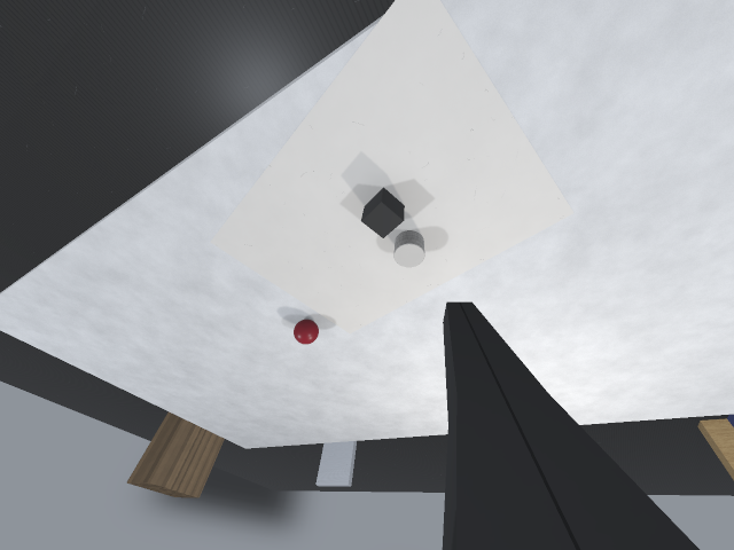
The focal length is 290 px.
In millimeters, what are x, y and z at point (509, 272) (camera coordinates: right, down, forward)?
(192, -4, 394)

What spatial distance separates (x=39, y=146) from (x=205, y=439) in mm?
1948

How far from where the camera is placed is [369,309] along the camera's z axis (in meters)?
0.480

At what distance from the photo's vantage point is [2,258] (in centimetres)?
156.9

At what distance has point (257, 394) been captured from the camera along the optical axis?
762mm

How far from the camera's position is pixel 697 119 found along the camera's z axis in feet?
0.840

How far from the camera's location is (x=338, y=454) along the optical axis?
165.0cm

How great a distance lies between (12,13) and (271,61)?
0.734m

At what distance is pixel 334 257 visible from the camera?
0.411 meters

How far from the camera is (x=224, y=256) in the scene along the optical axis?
17.07 inches

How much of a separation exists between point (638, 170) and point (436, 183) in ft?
0.638

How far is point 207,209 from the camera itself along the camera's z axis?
379 millimetres

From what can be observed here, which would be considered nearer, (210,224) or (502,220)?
(502,220)

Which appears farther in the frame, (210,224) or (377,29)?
(210,224)

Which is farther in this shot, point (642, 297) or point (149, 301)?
point (149, 301)

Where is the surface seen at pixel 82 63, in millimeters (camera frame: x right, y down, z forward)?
(-863, -640, 887)

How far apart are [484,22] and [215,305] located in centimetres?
52.7
